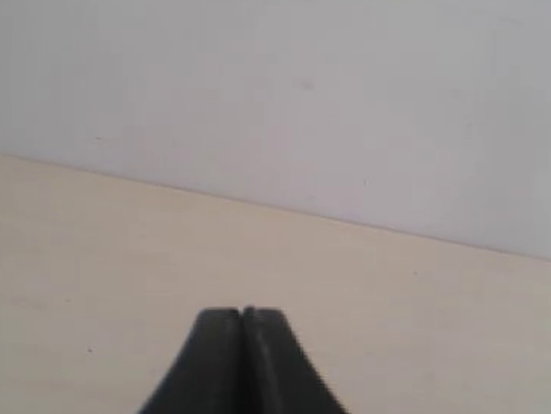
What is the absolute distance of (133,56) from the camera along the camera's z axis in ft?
2.042

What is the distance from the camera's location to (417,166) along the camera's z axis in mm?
704

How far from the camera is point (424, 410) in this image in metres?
0.499

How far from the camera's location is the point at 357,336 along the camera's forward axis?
554 millimetres

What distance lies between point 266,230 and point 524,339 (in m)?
0.229

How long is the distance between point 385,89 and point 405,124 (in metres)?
0.040

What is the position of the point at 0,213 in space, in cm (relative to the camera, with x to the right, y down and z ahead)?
(-21.3, 0.5, 57.0)

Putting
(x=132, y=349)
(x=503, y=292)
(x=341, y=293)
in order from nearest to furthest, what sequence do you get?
(x=132, y=349)
(x=341, y=293)
(x=503, y=292)

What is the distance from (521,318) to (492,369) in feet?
0.328

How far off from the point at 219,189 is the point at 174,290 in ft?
0.574

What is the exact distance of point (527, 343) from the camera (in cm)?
61.3

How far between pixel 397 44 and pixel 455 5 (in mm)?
56

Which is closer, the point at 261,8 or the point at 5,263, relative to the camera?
the point at 5,263

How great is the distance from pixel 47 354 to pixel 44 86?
0.892 ft

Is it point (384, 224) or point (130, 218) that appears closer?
point (130, 218)

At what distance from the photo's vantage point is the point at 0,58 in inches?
24.12

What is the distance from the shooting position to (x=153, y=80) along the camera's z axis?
635 millimetres

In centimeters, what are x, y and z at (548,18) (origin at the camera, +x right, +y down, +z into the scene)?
(23.2, -16.1, 64.1)

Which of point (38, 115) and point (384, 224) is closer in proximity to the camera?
point (38, 115)

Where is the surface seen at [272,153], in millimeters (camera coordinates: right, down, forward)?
(-3, -49, 683)

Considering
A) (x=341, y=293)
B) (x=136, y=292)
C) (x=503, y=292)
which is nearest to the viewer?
(x=136, y=292)

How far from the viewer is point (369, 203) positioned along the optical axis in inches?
28.34

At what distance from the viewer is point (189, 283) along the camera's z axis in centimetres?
55.5
